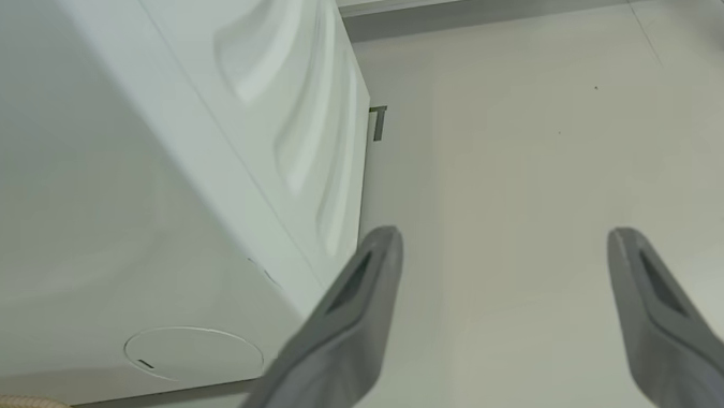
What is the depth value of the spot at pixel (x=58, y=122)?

approx. 29.4 cm

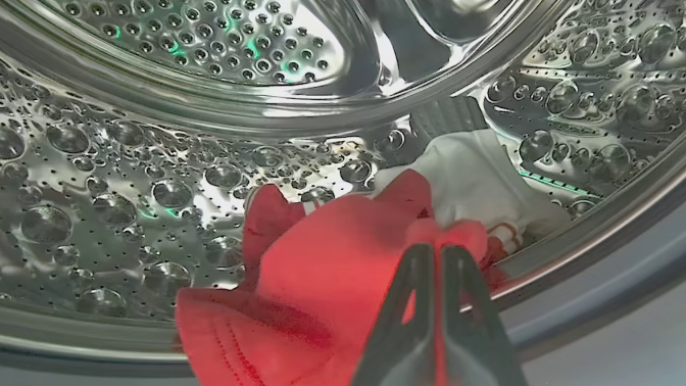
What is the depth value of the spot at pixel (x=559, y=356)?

approx. 15.9 cm

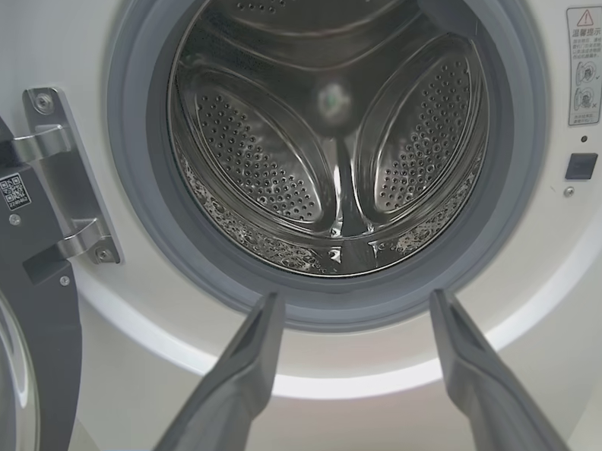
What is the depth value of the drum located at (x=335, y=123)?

approx. 57.0 cm

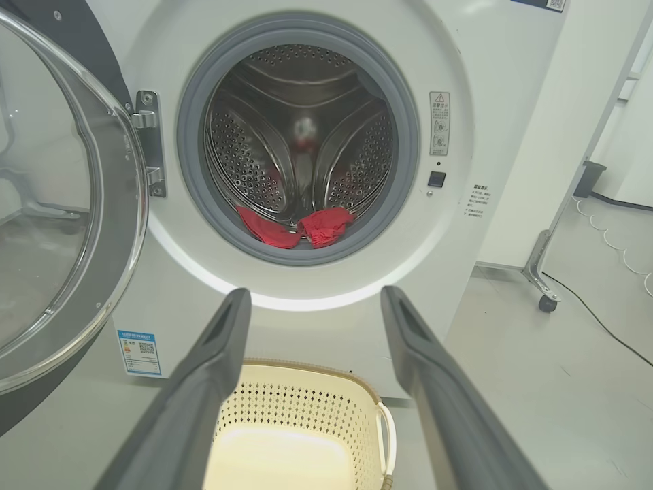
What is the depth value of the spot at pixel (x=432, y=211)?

approx. 47.9 cm

